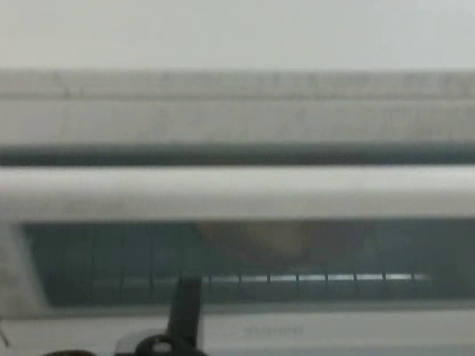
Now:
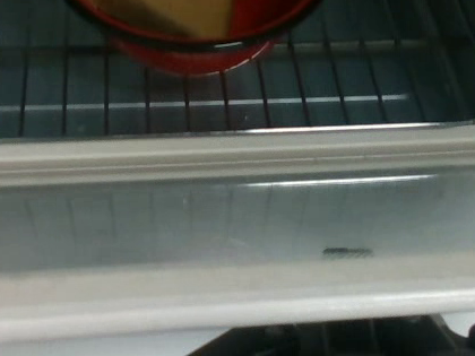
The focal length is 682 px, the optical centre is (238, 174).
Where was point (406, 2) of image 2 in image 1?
hidden
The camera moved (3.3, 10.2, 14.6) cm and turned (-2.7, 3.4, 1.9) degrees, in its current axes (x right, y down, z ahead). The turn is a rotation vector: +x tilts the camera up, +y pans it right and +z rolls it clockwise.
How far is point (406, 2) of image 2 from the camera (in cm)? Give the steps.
Same point in image 1: hidden, so can't triangulate
Depth ≈ 48.2 cm
